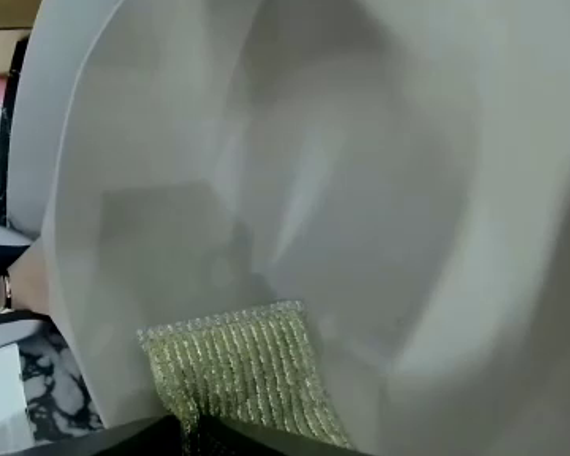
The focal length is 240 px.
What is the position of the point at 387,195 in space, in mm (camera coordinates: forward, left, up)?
(140, -56, 19)

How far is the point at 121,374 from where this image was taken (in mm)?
85

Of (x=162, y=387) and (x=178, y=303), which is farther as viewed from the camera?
(x=178, y=303)

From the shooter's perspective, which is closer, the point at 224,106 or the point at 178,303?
the point at 178,303

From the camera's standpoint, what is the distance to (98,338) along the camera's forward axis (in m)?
0.085

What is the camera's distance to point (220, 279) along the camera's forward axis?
0.472ft

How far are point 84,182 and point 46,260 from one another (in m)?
0.053

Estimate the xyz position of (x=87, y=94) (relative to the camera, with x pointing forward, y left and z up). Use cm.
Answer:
(10.5, 10.1, 8.6)

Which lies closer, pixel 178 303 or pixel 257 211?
pixel 178 303

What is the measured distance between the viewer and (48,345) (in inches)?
3.98

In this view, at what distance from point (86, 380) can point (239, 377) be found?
0.079m

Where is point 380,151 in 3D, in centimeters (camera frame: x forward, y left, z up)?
(14.4, -5.4, 4.4)

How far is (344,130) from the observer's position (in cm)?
15.4

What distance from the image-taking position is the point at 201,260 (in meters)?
0.143

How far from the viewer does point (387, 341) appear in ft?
0.407

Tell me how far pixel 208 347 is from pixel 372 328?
0.295 ft

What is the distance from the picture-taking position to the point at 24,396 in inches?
2.32

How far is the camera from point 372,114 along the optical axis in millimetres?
146

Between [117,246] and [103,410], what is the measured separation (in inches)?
3.62

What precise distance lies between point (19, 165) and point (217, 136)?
173 mm

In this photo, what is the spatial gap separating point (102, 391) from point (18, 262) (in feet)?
0.384
